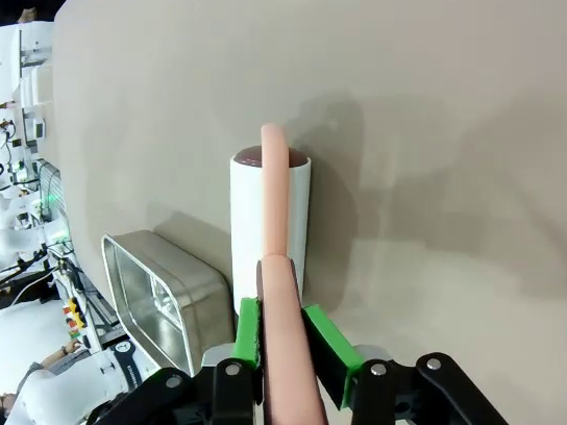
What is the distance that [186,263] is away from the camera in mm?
321

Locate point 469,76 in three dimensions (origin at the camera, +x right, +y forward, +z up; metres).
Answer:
(0.080, 0.143, 0.060)

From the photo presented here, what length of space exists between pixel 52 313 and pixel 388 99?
542.3 cm

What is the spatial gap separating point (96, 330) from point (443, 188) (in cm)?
199.1

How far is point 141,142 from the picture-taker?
0.39 m

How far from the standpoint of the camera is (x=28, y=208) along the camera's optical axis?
2.23 meters

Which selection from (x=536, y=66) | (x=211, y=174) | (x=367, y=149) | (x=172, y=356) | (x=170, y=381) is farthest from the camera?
(x=172, y=356)

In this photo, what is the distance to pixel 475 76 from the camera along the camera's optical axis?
5.54 inches

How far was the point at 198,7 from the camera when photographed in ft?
0.88

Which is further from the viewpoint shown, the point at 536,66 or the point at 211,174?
the point at 211,174

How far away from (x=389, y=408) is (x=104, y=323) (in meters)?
2.05

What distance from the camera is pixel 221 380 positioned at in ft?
0.32

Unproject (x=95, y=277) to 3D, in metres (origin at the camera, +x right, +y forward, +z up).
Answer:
(-0.389, 0.707, -0.131)

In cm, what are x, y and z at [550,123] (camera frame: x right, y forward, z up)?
(10.6, 12.2, 3.7)

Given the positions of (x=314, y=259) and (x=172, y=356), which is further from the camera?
(x=172, y=356)

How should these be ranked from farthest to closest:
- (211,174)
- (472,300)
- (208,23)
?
(211,174), (208,23), (472,300)

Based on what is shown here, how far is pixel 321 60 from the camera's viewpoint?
7.81 inches

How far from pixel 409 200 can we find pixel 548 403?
5.11 inches

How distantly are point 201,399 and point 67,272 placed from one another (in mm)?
2181

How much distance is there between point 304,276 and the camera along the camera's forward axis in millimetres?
244

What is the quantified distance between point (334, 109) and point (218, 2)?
0.442 feet

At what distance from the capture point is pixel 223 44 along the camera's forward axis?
0.835 ft
